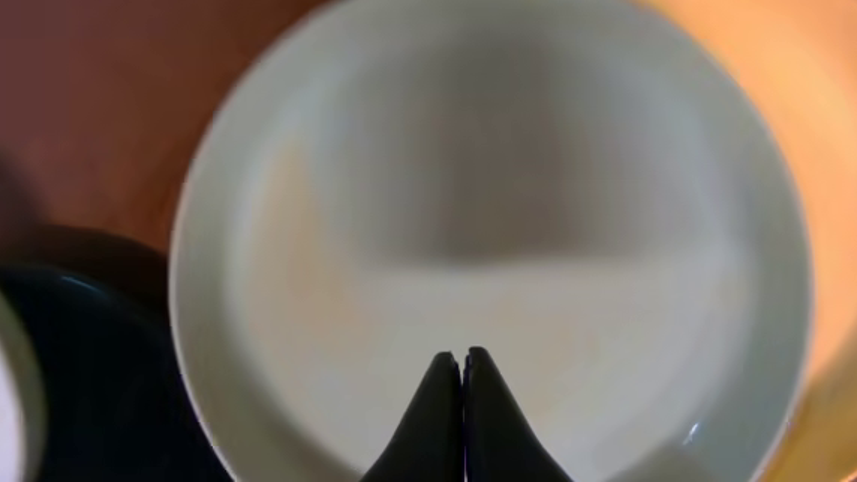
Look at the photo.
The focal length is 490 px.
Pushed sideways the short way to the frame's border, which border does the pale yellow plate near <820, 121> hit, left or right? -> right
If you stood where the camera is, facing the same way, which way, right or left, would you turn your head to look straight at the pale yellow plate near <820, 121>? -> right
